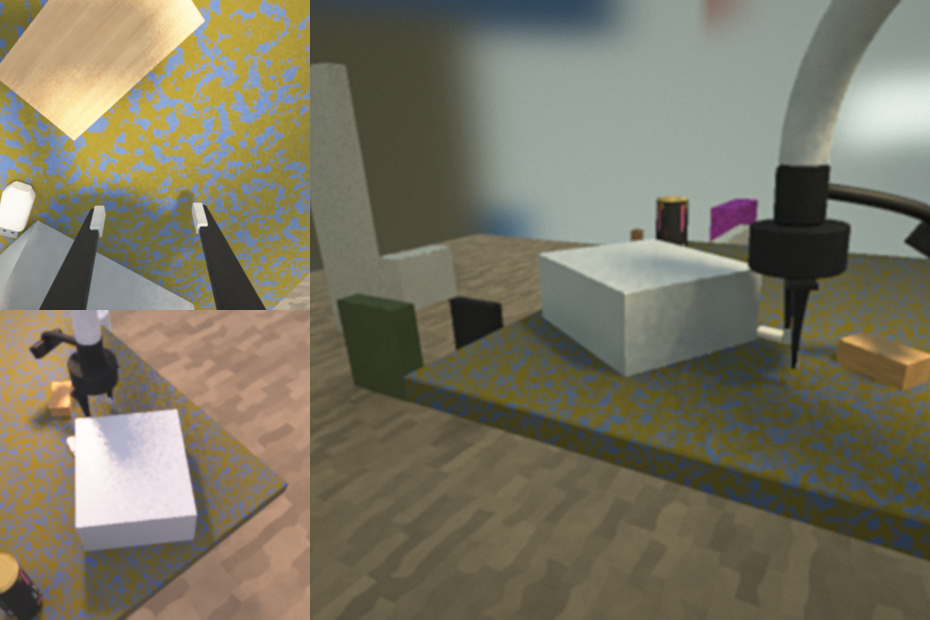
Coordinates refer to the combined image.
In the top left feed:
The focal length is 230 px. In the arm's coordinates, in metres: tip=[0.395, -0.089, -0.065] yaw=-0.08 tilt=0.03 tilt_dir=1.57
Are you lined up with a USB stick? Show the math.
USB stick: at (15, 208)
Where the gripper would land: (148, 188)
Error right in the picture ~ -0.083 m
Error up in the picture ~ -0.006 m
Picture right, in the arm's axes = (cos(yaw), sin(yaw)) = (cos(-0.08), sin(-0.08)) = (0.997, -0.080)
Picture up, in the arm's axes = (-sin(yaw), cos(yaw)) = (0.080, 0.997)
Move = error right * picture right + error up * picture up = -0.083 * (0.997, -0.080) + (-0.006) * (0.080, 0.997) = (-0.083, 0.001) m
Goal = tip + move = (0.395, -0.089) + (-0.083, 0.001) = (0.312, -0.088) m
Length of the move = sqrt((-0.083)**2 + 0.001**2) = 0.083 m
Lined up (within 0.02 m)? 0.083 >= 0.02, so no
